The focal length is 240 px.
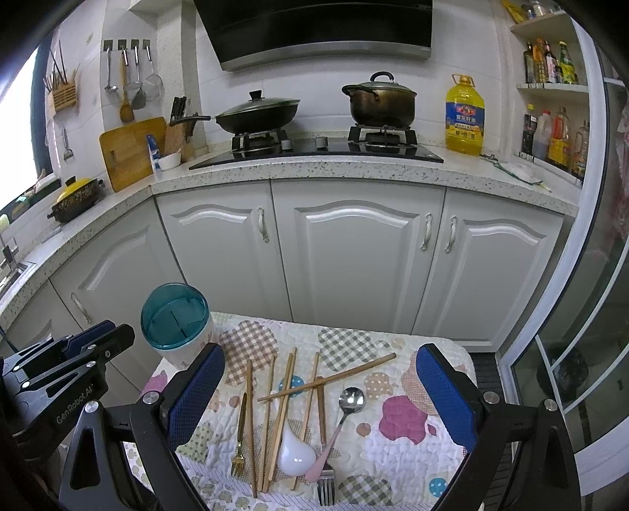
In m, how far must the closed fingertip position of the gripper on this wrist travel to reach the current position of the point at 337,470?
0.253

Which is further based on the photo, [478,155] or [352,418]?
[478,155]

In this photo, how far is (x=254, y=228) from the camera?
2.252ft

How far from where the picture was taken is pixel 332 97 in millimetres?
841

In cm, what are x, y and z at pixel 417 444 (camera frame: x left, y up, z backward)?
(-14.2, -23.5, -26.4)

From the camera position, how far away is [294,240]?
68.8 centimetres

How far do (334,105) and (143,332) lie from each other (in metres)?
1.073

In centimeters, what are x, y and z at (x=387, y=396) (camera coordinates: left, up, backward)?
(-11.0, -18.3, -33.6)

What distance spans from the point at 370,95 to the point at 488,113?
67.1 centimetres

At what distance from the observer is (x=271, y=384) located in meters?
0.368

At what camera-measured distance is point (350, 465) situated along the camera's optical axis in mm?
254

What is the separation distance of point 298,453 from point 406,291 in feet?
1.911

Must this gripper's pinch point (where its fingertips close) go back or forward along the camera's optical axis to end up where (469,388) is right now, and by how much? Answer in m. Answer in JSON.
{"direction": "back", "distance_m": 0.059}

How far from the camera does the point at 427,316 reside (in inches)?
30.34

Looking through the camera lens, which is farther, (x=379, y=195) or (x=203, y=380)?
(x=379, y=195)

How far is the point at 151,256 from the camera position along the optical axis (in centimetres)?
70.9

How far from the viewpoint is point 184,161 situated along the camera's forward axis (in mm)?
894

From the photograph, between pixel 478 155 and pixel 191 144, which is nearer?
pixel 478 155

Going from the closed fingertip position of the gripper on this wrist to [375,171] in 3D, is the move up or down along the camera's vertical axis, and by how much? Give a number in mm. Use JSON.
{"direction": "up", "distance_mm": 279}

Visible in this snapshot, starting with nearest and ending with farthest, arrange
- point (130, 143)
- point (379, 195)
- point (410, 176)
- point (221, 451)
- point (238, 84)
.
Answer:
1. point (221, 451)
2. point (410, 176)
3. point (379, 195)
4. point (130, 143)
5. point (238, 84)

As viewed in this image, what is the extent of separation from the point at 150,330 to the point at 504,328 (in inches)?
43.40

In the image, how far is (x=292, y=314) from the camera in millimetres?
891

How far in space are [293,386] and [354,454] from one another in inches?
5.85

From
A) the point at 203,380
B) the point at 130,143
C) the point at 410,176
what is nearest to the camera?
the point at 203,380

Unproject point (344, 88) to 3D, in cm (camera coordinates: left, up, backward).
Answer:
(-8.2, 57.0, -55.7)

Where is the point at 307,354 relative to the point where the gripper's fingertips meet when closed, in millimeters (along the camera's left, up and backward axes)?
(19, -96, -284)

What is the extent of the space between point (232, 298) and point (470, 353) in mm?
1066
